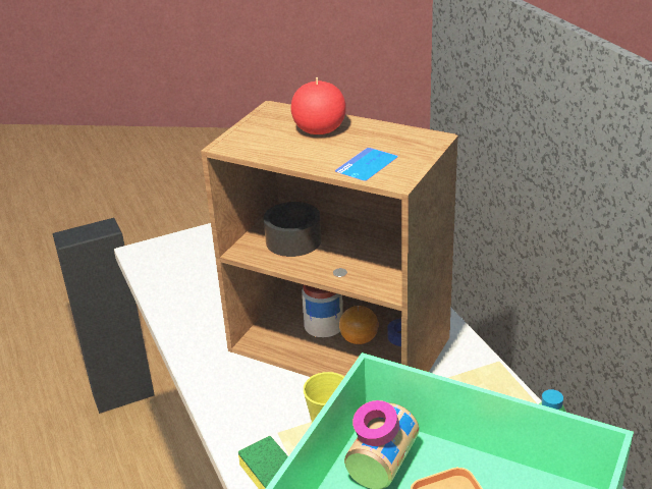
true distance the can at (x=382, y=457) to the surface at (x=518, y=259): 0.7m
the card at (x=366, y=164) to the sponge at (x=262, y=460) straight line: 0.5m
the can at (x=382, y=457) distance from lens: 1.3m
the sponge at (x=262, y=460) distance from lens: 1.3m
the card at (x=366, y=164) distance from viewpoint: 1.3m
